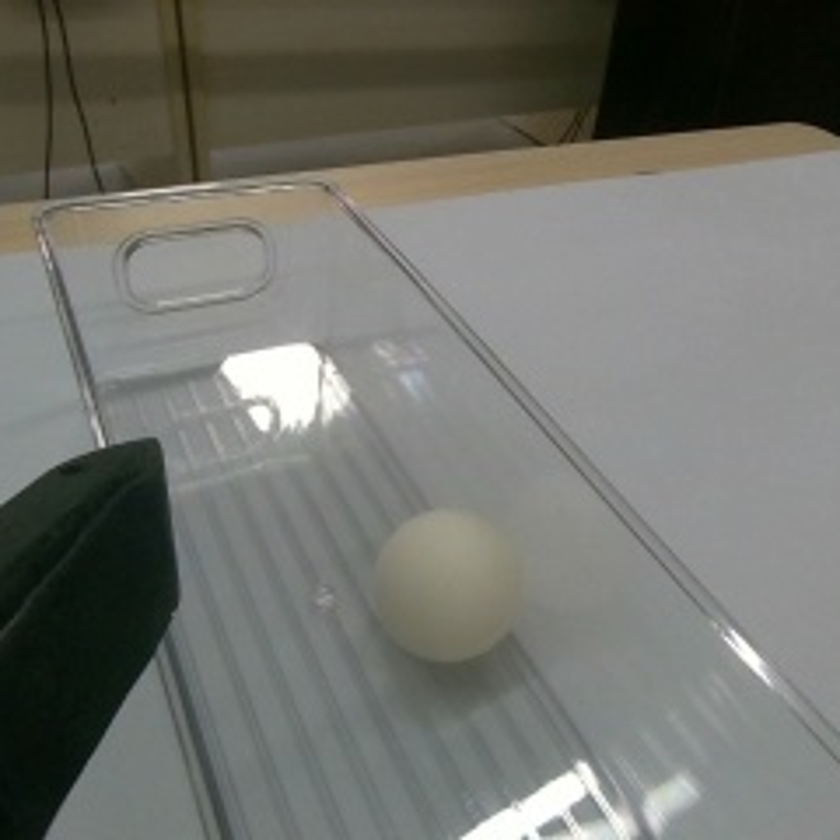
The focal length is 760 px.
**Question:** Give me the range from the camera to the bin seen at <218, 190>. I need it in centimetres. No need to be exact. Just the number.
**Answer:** 26

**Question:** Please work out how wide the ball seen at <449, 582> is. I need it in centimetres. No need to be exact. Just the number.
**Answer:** 4

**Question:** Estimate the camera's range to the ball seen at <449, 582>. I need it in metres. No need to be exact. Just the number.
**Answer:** 0.19

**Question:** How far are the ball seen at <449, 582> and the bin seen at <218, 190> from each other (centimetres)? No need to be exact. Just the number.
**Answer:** 16

